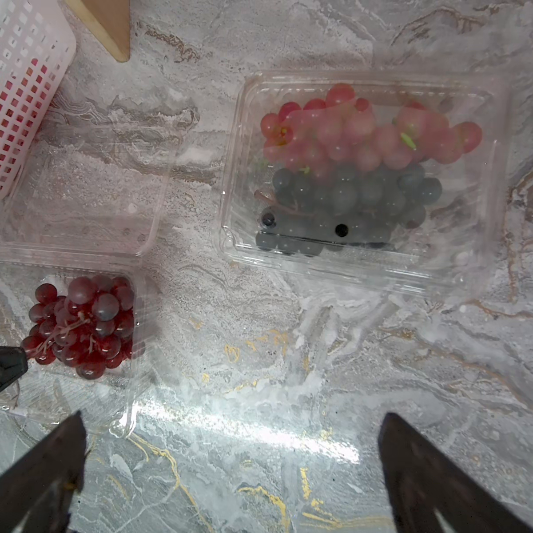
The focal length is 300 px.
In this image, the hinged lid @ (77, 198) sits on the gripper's left.
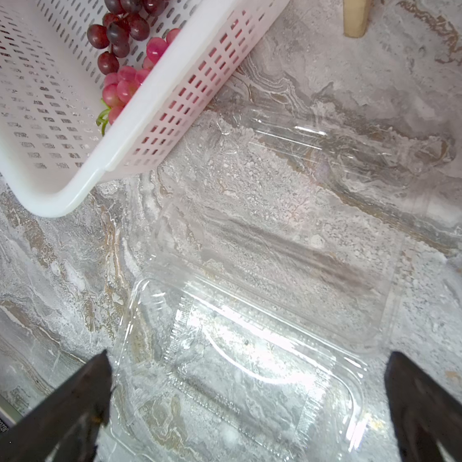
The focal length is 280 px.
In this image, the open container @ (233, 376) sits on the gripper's left.
